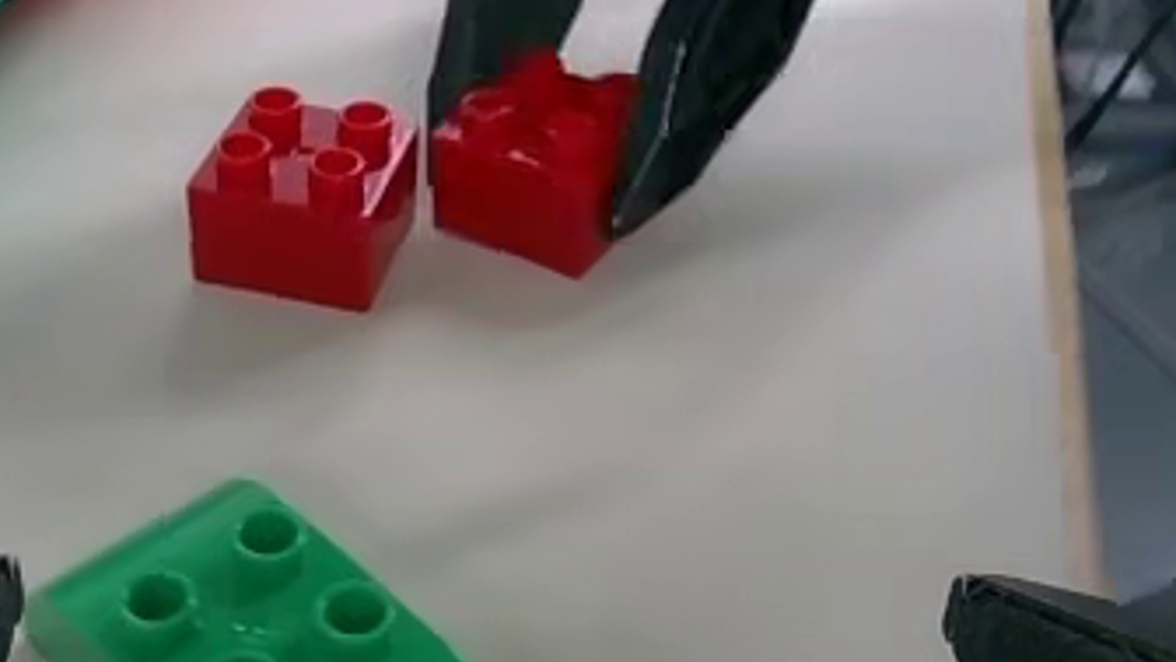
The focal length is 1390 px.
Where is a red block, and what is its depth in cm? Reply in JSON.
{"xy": [306, 190], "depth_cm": 22.1}
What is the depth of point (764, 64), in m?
0.234
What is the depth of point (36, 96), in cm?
27.8
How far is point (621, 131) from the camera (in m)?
0.228
